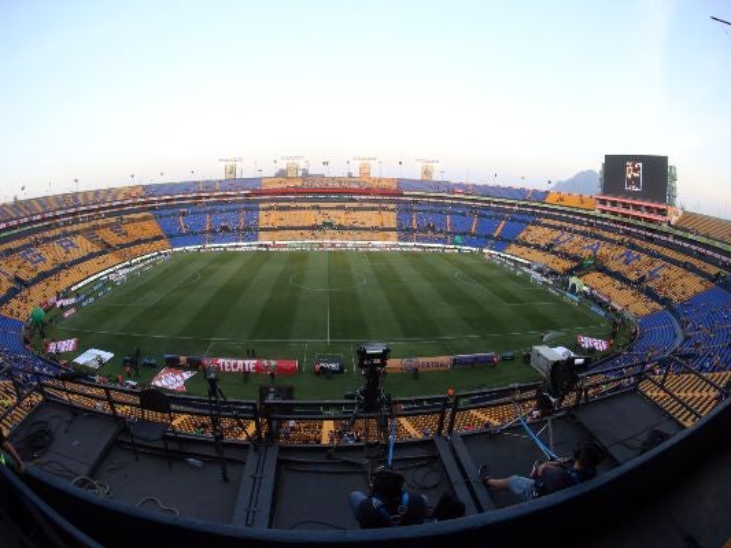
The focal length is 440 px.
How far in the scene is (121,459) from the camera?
506cm

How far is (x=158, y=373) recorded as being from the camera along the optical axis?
85.2 ft

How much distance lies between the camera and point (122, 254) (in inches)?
2229

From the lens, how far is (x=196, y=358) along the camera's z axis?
26.3m

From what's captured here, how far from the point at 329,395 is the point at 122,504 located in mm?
22012

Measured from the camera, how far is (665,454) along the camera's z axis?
325 centimetres

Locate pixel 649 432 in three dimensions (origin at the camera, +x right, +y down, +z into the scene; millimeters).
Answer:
(3359, 1878, 5339)

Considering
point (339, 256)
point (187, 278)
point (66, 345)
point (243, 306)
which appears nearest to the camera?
point (66, 345)

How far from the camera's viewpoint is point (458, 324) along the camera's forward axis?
34.8 metres

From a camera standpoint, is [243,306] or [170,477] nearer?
[170,477]

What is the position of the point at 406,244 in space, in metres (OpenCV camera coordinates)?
(6.22, -4.52, 67.46)

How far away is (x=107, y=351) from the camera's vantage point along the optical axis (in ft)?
94.9

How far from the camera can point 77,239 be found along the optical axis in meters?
55.9

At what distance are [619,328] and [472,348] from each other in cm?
1449

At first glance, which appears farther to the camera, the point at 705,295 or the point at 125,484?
the point at 705,295

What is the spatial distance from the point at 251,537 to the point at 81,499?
1224 millimetres

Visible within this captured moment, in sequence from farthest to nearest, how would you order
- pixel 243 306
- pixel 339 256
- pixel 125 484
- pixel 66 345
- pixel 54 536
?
1. pixel 339 256
2. pixel 243 306
3. pixel 66 345
4. pixel 125 484
5. pixel 54 536

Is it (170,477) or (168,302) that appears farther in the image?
(168,302)

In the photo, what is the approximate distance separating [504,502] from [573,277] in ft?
150

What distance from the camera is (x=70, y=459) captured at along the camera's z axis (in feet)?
16.4

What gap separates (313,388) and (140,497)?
67.5ft

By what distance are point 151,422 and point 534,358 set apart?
25.8ft

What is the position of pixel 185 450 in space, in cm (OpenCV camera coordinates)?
(-214, 210, 515)
